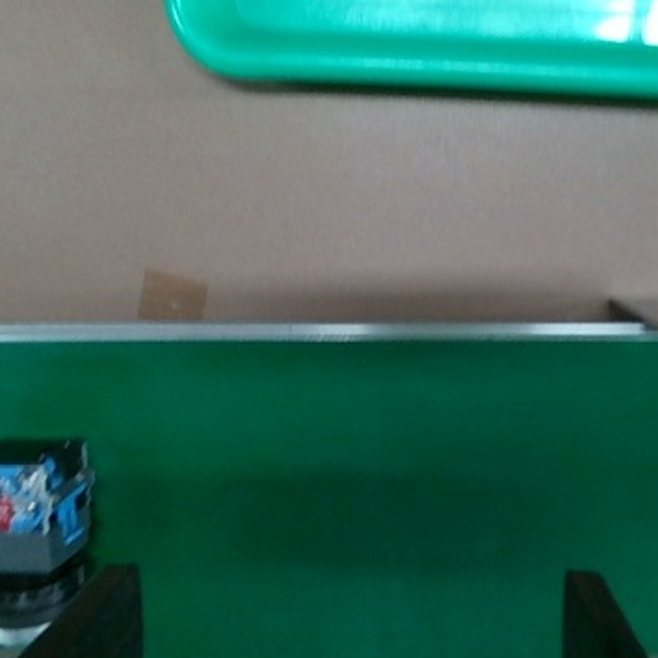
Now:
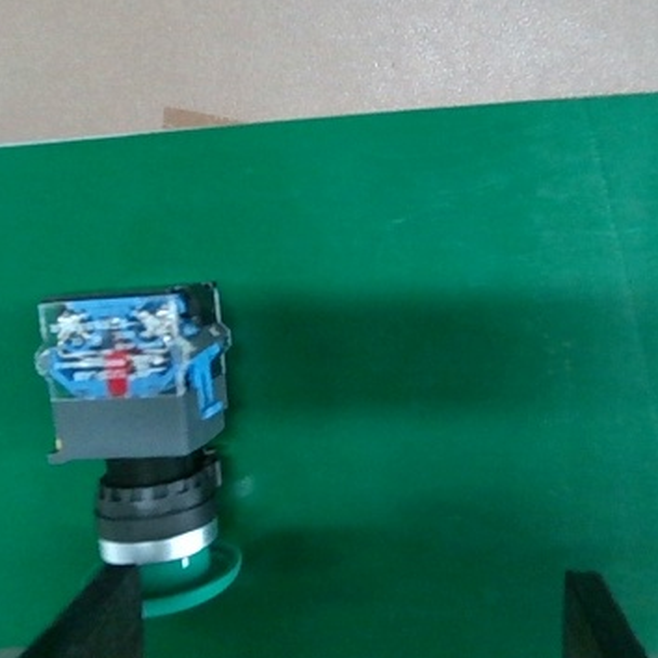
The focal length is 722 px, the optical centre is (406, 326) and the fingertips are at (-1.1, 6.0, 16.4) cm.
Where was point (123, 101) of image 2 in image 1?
[111, 262]
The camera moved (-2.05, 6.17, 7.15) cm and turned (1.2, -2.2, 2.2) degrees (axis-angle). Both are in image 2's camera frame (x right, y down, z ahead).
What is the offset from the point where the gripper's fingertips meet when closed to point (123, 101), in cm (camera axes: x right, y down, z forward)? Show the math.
Same point in image 1: (111, 262)
Lens distortion: small
Corrected for the turn = (111, 262) rotated by (-1.2, 2.2, -2.2) degrees = (141, 289)
Parallax in y = 289 - 101 = 188 px
Pixels from centre = 289 - 326 = -37 px
Depth = (focal length · move down - pixels from centre · move ahead) / parallax = (722 · 6.17 - (-37) · 7.15) / 188 = (4454.74 - (-264.55)) / 188 = 4719.29 / 188 = 25.1 cm
Right of the camera = (x - centre x) · depth / focal length = (123 - 406) · 25.1 / 722 = -9.8 cm
Down from the camera = (y - centre y) · depth / focal length = (101 - 326) · 25.1 / 722 = -7.8 cm
From the fingertips = (right, down, depth) - fingertips = (-9.8, -7.8, 25.1) - (-1.1, 6.0, 16.4) = (-8.7, -13.8, 8.7) cm
Would the fingertips close on that exact spot? no
